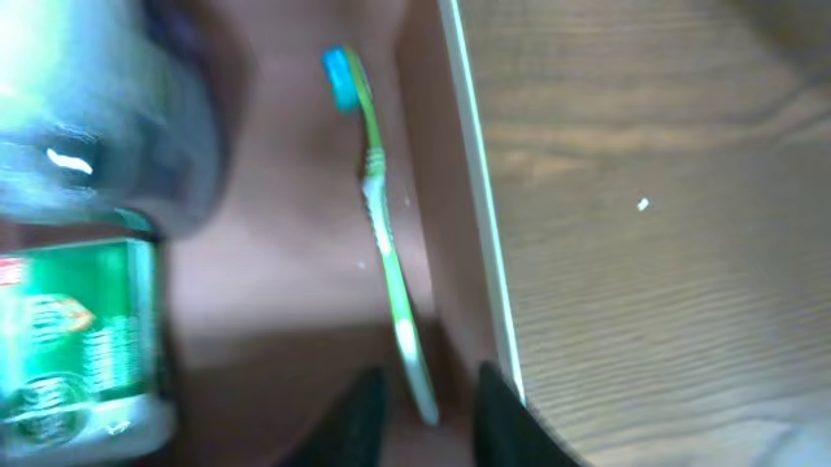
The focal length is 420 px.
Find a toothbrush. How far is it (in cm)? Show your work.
Pixel: (342, 62)
Endpoints: (339, 47), (438, 422)
Size in the image = √((438 - 339)² + (422 - 47)²) = 388 px
Actual size ≈ 19.6 cm
Depth = focal length · actual size / size in the image = 420 · 19.6 / 388 = 21.2 cm
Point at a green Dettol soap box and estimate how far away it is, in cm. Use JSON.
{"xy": [85, 410], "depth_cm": 15.8}
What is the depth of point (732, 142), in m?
0.267
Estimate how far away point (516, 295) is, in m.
0.231
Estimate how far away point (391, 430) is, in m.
0.208
